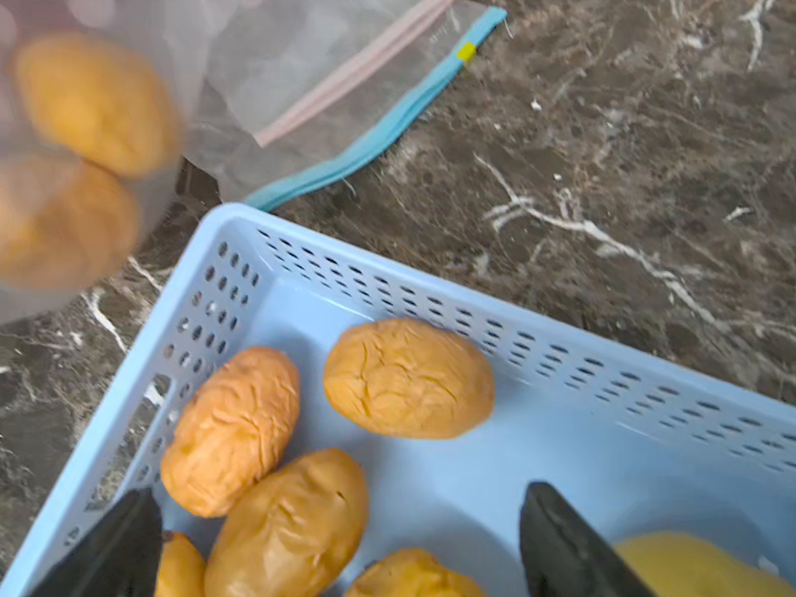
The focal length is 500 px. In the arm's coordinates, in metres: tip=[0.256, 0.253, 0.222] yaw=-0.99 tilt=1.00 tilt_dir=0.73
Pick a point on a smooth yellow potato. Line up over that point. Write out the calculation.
Smooth yellow potato: at (729, 596)
Going straight down, the gripper lands at: (424, 526)
Gap right in the picture ≈ 0.119 m
Gap up in the picture ≈ -0.023 m
Picture right, in the arm's axes = (cos(yaw), sin(yaw)) = (cos(-0.99), sin(-0.99)) = (0.549, -0.836)
Picture up, in the arm's axes = (-sin(yaw), cos(yaw)) = (0.836, 0.549)
Move = gap right · picture right + gap up · picture up = 0.119 · (0.549, -0.836) + (-0.023) · (0.836, 0.549) = (0.046, -0.112) m
Target = tip + move = (0.256, 0.253) + (0.046, -0.112) = (0.302, 0.141) m
Distance to move = √(0.046² + (-0.112)²) = 0.121 m
Lined up before moving (within 0.02 m)? 0.121 ≥ 0.02, so no
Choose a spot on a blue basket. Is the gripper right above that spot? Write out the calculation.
Blue basket: at (629, 389)
Going straight down, the gripper lands at: (424, 526)
Gap right in the picture ≈ 0.100 m
Gap up in the picture ≈ 0.050 m
Picture right, in the arm's axes = (cos(yaw), sin(yaw)) = (cos(-0.99), sin(-0.99)) = (0.549, -0.836)
Picture up, in the arm's axes = (-sin(yaw), cos(yaw)) = (0.836, 0.549)
Move = gap right · picture right + gap up · picture up = 0.100 · (0.549, -0.836) + 0.050 · (0.836, 0.549) = (0.097, -0.056) m
Target = tip + move = (0.256, 0.253) + (0.097, -0.056) = (0.353, 0.197) m
Distance to move = √(0.097² + (-0.056)²) = 0.112 m
Lined up (within 0.02 m)? 0.112 ≥ 0.02, so no
